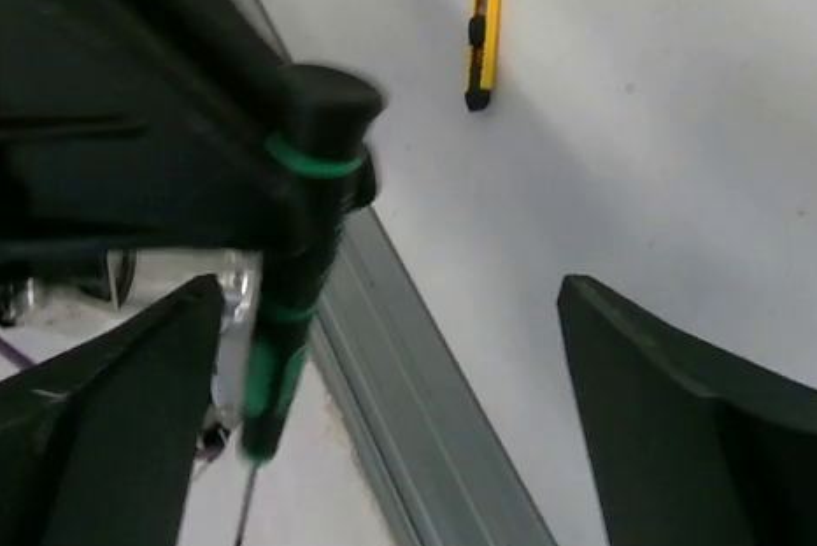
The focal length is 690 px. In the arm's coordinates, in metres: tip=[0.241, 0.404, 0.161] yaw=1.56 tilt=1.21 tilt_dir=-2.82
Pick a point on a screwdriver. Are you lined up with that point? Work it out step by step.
Screwdriver: at (286, 267)
Spot straight below the gripper: (388, 292)
Gap right in the picture ≈ -0.002 m
Gap up in the picture ≈ 0.003 m
Picture right, in the arm's axes = (cos(yaw), sin(yaw)) = (cos(1.56), sin(1.56)) = (0.011, 1.000)
Picture up, in the arm's axes = (-sin(yaw), cos(yaw)) = (-1.000, 0.011)
Move = gap right × picture right + gap up × picture up = -0.002 × (0.011, 1.000) + 0.003 × (-1.000, 0.011) = (-0.003, -0.002) m
New position = tip + move = (0.241, 0.404) + (-0.003, -0.002) = (0.238, 0.402) m
Distance to move = √((-0.003)² + (-0.002)²) = 0.004 m
Lined up (within 0.02 m)? 0.004 < 0.02, so yes
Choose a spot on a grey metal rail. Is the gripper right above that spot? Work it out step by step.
Grey metal rail: at (423, 423)
Spot straight below the gripper: (388, 292)
Gap right in the picture ≈ -0.133 m (measured in the arm's xy plane; from this camera angle, the point appears right of the landing spot)
Gap up in the picture ≈ -0.047 m
Picture right, in the arm's axes = (cos(yaw), sin(yaw)) = (cos(1.56), sin(1.56)) = (0.011, 1.000)
Picture up, in the arm's axes = (-sin(yaw), cos(yaw)) = (-1.000, 0.011)
Move = gap right × picture right + gap up × picture up = -0.133 × (0.011, 1.000) + (-0.047) × (-1.000, 0.011) = (0.046, -0.134) m
New position = tip + move = (0.241, 0.404) + (0.046, -0.134) = (0.287, 0.270) m
Distance to move = √(0.046² + (-0.134)²) = 0.142 m
Lined up (within 0.02 m)? 0.142 ≥ 0.02, so no
